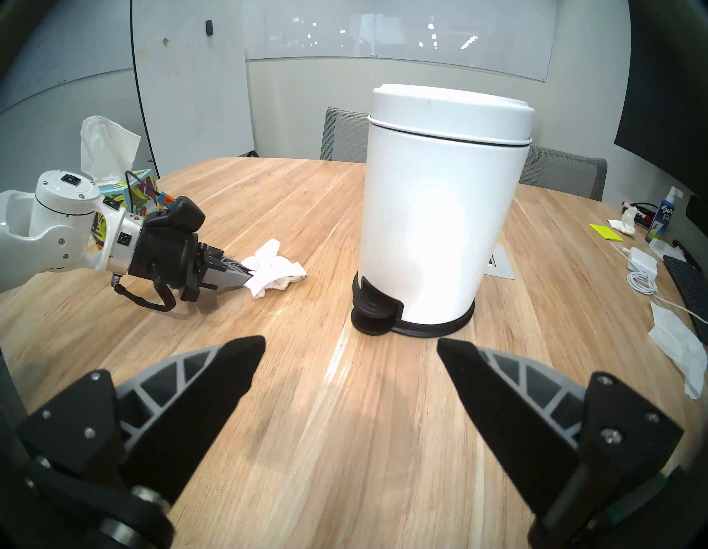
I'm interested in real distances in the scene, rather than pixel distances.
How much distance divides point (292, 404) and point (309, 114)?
2.91 metres

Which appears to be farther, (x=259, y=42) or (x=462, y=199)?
(x=259, y=42)

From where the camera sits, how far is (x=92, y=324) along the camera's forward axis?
32.2 centimetres

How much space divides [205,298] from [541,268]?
58.3 cm

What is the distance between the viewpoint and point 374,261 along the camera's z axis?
1.047 ft

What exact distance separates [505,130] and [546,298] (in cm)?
32.9

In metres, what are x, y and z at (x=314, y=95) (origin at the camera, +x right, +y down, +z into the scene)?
(-0.343, -1.683, 2.490)

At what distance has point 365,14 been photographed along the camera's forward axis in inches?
76.67

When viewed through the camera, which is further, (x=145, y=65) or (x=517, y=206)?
(x=145, y=65)

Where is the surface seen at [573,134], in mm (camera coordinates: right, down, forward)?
(1948, -1163, 1984)

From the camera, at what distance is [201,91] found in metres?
1.94

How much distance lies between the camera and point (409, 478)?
21.0cm

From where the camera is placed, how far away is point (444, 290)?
0.30 metres

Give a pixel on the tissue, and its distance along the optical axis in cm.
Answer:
(273, 272), 39.6 cm

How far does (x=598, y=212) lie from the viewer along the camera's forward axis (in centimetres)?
75.3

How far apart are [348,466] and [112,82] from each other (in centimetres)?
241.4

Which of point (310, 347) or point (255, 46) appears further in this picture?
point (255, 46)

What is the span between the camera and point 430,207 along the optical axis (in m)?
0.24
